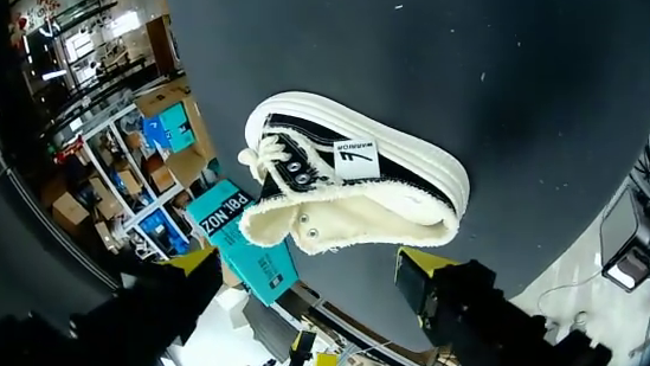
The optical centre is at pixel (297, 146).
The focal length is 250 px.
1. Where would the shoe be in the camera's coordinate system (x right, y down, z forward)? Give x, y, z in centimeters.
(1.0, 2.9, 17.9)
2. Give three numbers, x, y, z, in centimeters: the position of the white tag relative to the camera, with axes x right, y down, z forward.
(3.9, 0.0, 19.3)
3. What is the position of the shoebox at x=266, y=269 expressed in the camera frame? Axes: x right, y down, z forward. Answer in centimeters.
(-10.1, 29.3, 59.6)
